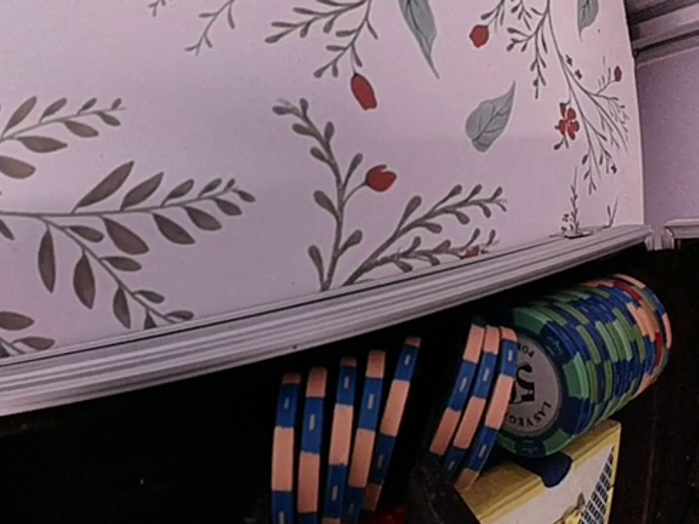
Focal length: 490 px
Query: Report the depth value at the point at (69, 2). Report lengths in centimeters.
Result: Around 8.6 cm.
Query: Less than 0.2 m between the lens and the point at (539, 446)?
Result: yep
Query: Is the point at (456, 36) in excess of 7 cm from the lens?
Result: yep
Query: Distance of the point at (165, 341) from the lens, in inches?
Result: The depth is 3.7 in.
